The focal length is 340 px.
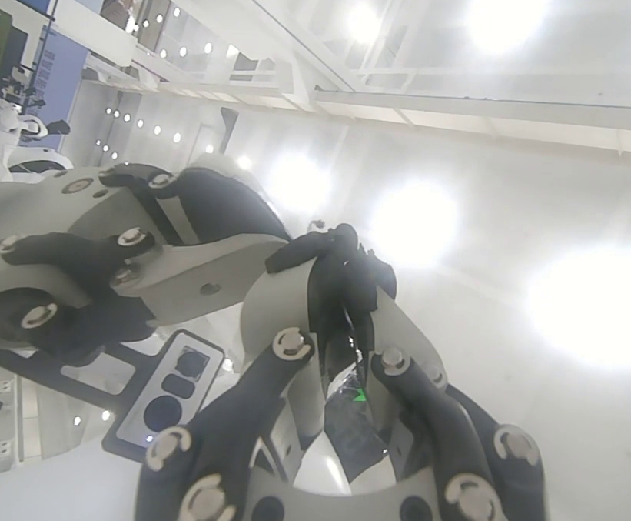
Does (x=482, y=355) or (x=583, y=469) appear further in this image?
(x=482, y=355)

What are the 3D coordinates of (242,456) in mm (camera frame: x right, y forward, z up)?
(-15, 72, -41)

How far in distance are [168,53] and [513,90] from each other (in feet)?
20.503

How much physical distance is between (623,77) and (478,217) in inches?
47.18

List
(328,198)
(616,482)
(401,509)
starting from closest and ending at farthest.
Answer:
(401,509) < (616,482) < (328,198)

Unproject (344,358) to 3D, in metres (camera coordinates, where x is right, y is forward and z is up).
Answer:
(0.012, 0.129, -0.038)

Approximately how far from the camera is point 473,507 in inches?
2.35

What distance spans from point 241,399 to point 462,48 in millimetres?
3695

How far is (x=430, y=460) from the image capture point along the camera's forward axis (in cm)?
7.2

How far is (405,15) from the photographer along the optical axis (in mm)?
3490

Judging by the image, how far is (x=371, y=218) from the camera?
327.6cm

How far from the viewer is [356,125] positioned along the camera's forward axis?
144.68 inches

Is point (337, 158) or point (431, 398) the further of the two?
point (337, 158)

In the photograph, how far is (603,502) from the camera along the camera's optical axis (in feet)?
5.490

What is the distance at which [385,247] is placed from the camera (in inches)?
118.65

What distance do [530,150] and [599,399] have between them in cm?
168.0

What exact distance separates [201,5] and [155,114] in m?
4.038

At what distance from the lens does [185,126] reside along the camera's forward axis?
6.511 meters

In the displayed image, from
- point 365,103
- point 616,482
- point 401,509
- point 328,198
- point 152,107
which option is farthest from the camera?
point 152,107

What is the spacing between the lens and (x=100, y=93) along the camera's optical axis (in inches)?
270.14

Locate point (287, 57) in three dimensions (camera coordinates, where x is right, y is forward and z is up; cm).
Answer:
(-24.8, 351.0, 199.6)

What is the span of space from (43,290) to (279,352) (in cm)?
9.0

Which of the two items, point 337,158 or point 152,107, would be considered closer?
point 337,158
